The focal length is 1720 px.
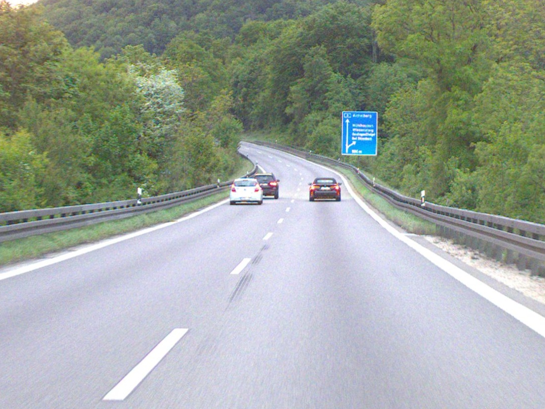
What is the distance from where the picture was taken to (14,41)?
72.9 m

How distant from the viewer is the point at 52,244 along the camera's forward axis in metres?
37.6

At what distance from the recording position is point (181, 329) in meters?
18.2

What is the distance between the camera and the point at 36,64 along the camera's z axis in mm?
73745

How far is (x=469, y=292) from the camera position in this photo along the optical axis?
24.8 metres

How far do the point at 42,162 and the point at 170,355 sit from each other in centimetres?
4031

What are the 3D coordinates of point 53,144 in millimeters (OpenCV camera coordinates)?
(-7023, -1892, 55534)

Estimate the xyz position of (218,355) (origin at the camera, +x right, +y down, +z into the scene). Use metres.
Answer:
(-0.50, 1.37, 15.80)

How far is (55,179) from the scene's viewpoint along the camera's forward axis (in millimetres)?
60963

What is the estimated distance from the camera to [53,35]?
73.9 metres

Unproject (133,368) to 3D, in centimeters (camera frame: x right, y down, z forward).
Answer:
(-117, 137, 1453)

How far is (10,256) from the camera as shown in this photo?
105ft

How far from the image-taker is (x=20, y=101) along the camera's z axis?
7101cm
